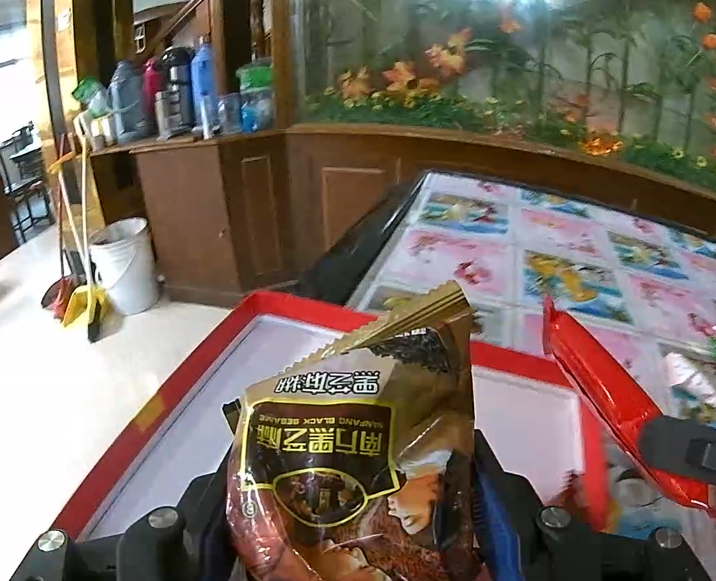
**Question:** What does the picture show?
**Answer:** A gripper holds a brown and gold food packet over a red-rimmed white box beside a table with a colourful picture-patterned cover, with a bucket, brooms and flasks in the background.

**Question:** The red-rimmed white-floored cardboard box at x=273, y=354 — depth (millimeters)? No need to be exact. Digits only.
**Answer:** 291

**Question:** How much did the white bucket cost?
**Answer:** Can't tell from the photo.

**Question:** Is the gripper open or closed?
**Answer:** The gripper is closed around a packet.

